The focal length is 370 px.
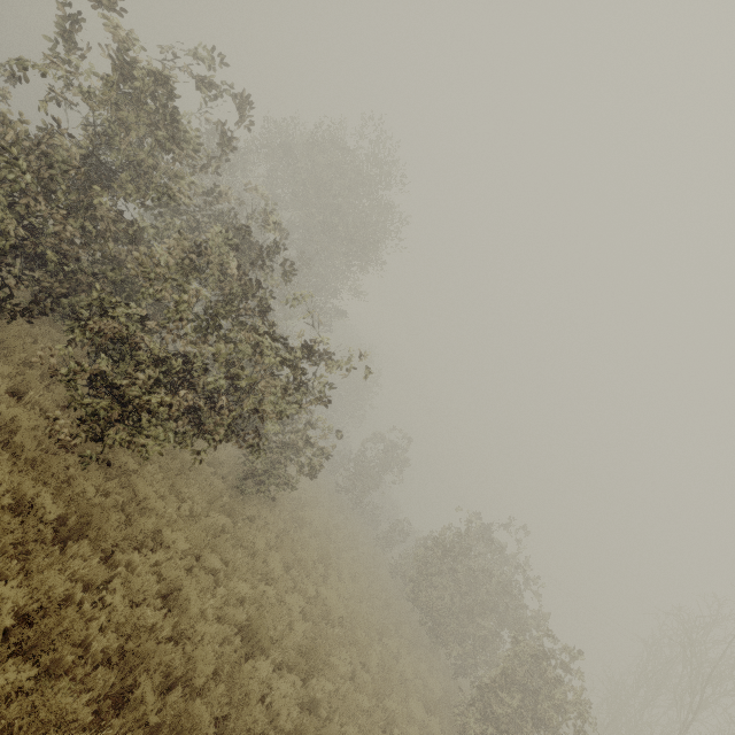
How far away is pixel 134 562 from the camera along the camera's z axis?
6.43 m

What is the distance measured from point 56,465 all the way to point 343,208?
1801 cm

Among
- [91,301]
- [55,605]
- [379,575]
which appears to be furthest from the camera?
[379,575]

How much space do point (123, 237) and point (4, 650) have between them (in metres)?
8.79

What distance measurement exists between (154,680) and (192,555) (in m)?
3.30

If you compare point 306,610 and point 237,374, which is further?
point 306,610

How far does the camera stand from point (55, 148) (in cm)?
746

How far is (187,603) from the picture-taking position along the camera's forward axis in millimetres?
6324

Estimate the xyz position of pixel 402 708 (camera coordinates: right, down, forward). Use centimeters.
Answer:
(100, 974, 1051)

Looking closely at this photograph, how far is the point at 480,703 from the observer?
12.6 m

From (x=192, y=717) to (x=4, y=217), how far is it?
8.66 m

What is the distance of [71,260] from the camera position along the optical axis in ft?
30.7

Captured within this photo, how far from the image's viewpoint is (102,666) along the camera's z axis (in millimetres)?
4695

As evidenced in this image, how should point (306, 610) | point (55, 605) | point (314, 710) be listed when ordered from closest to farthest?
point (55, 605)
point (314, 710)
point (306, 610)

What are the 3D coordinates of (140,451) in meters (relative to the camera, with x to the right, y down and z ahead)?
(-4.01, 1.49, 6.50)

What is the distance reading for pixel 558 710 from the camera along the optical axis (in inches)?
436

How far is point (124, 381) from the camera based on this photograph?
622 centimetres

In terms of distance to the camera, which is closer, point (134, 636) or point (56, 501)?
point (134, 636)

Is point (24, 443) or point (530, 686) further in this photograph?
point (530, 686)

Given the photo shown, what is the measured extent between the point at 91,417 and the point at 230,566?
15.6ft

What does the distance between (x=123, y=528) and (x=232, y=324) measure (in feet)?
14.4

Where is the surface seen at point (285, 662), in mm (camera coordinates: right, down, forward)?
(-1723, 6181, 7711)

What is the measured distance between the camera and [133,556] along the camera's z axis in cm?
646
